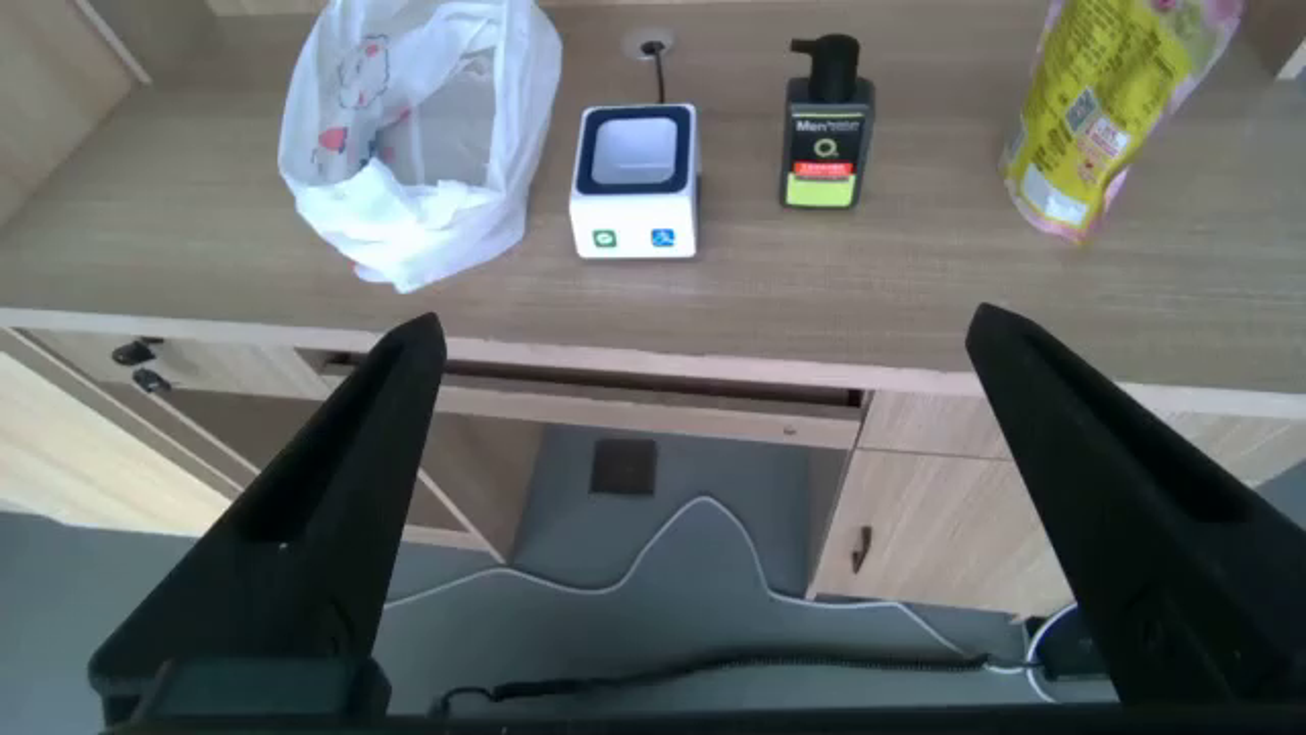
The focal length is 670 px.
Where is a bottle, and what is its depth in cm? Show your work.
Location: (831, 94)
Opposite edges: (786, 119), (872, 125)
Span in the image = √((872 − 786)² + (125 − 119)²) = 86 px
True span ≈ 6.0 cm
Distance = focal length × true span / span in the image = 670 × 6.0 / 86 = 46.7 cm
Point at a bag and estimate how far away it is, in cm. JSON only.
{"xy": [423, 82], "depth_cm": 69.0}
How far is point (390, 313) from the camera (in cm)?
53.6
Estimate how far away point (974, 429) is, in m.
0.555
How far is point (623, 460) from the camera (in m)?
1.212
